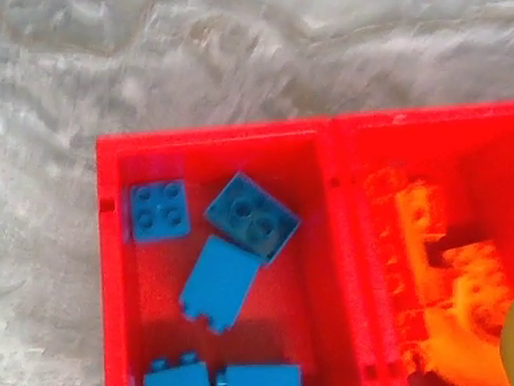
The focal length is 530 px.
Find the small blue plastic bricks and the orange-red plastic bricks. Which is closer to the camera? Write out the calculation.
Small blue plastic bricks: pixel (223, 282), depth ~ 28.1 cm
Orange-red plastic bricks: pixel (437, 267), depth ~ 31.5 cm
Comparison: 28.1 < 31.5
Closer to the camera: small blue plastic bricks
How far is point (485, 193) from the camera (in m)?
0.330
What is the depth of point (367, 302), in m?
0.243
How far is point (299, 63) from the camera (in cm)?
36.8
